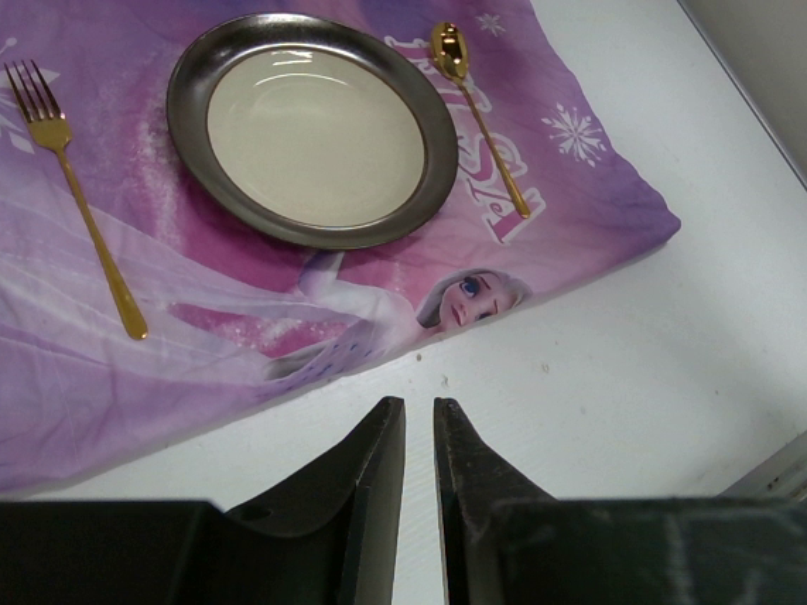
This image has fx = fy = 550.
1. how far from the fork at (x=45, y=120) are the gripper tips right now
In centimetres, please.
Distance is 39 cm.
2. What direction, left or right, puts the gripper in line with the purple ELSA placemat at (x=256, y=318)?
Going by the photo, left.
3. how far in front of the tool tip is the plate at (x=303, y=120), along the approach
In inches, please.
13 in from the fingertips.
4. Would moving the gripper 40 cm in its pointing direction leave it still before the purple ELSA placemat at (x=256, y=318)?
No.
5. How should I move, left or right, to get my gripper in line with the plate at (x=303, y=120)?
Left for the plate at (x=303, y=120).
